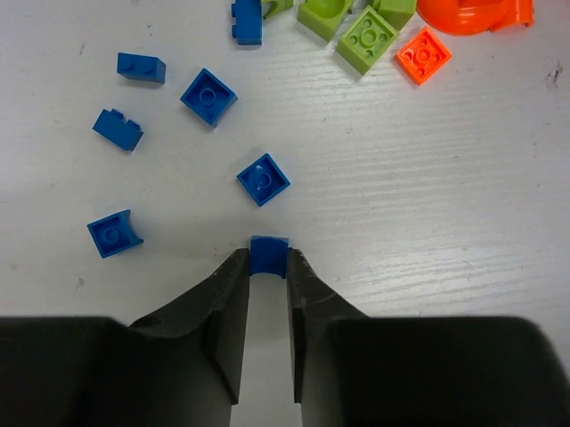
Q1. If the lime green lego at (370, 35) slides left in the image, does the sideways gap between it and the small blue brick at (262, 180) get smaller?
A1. Yes.

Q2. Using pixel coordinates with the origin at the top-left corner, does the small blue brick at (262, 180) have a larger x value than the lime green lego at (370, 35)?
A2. No.

